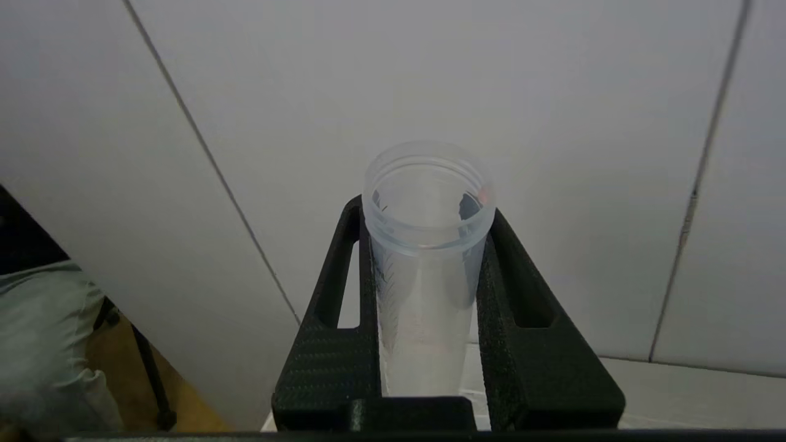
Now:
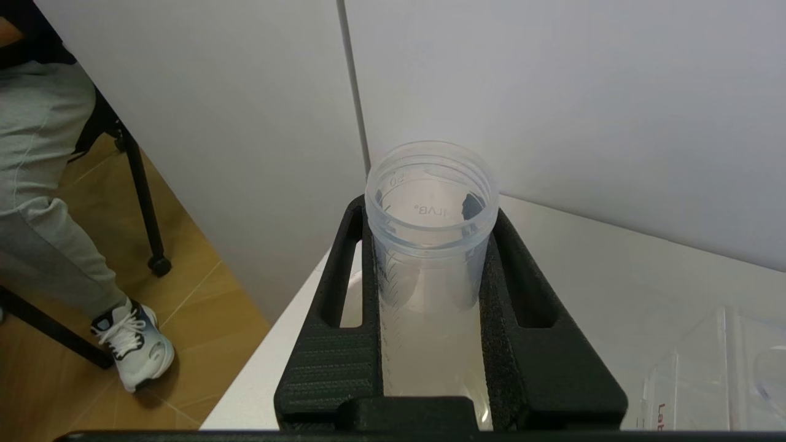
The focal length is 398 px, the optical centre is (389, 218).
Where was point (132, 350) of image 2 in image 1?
out of view
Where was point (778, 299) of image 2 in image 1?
hidden
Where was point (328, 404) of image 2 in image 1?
on the gripper
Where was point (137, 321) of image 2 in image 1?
out of view
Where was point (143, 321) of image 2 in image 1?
out of view
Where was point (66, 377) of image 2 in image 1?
out of view
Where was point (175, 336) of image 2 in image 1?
out of view
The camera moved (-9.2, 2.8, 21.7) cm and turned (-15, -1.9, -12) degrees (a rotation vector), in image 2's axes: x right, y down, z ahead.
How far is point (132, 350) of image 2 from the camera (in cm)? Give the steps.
Same point in image 1: out of view, so can't triangulate
Depth by eye ≈ 101.3 cm
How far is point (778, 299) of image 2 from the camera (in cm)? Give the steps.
Same point in image 1: hidden, so can't triangulate
Depth by eye ≈ 22.8 cm
